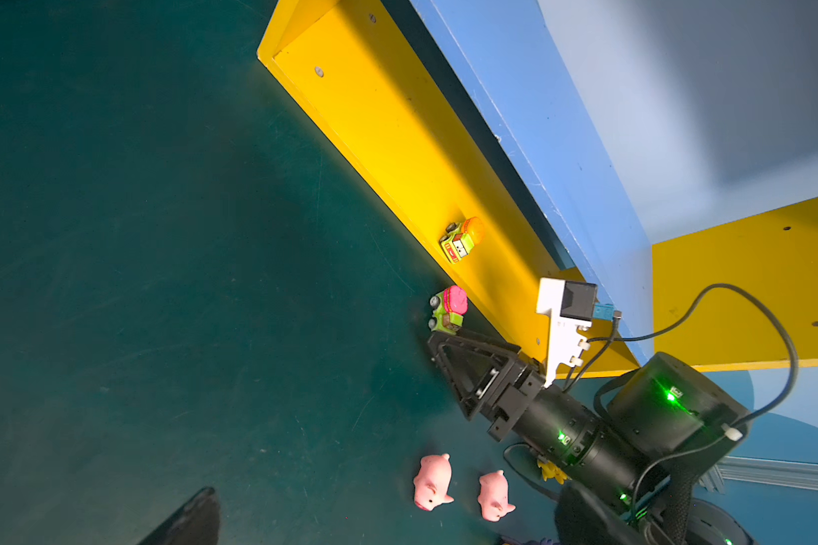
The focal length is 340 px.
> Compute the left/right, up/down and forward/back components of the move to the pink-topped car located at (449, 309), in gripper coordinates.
Right 62 mm, then down 75 mm, then forward 242 mm.
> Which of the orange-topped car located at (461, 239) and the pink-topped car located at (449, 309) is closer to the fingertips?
The pink-topped car.
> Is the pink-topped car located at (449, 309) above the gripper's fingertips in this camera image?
Yes.
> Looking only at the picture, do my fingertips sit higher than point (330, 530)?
Yes.
